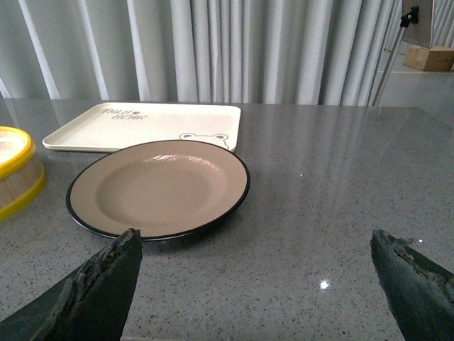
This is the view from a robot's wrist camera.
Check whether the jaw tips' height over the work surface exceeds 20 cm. no
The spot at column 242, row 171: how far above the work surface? about 4.5 cm
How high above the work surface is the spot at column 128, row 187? about 2.3 cm
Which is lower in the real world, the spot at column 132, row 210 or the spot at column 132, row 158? the spot at column 132, row 210
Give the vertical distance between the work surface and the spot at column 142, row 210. about 2.0 cm
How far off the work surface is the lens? about 23.6 cm
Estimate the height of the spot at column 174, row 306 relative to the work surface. about 0.0 cm
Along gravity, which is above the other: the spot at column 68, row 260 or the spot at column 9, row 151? the spot at column 9, row 151
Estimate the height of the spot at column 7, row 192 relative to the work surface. about 3.2 cm
